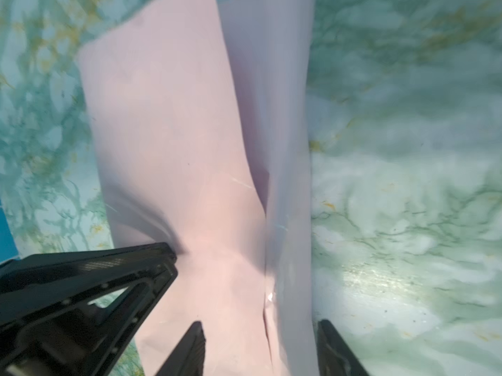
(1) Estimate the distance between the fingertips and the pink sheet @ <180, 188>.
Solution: 73 mm
